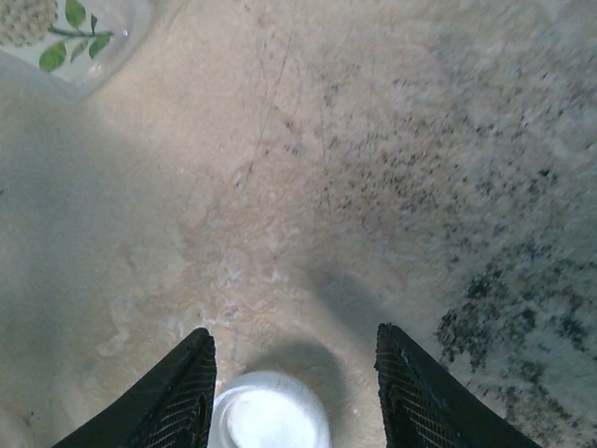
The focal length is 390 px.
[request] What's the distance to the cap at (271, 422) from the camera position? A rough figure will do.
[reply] roughly 5 in
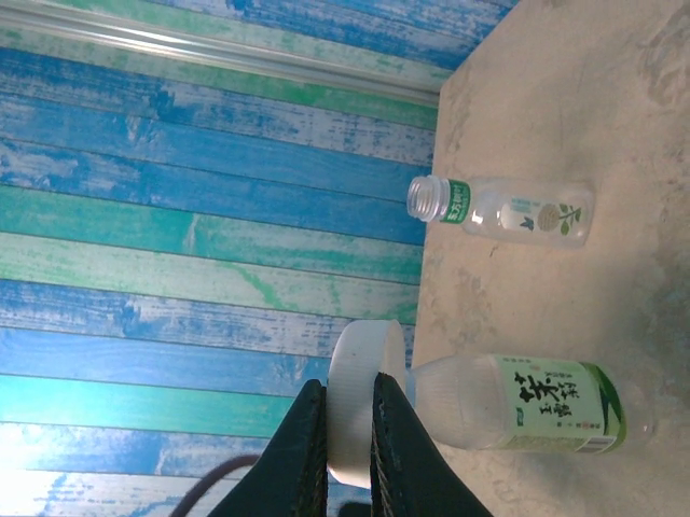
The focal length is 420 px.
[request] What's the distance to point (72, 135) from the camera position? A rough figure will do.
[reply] roughly 30 in
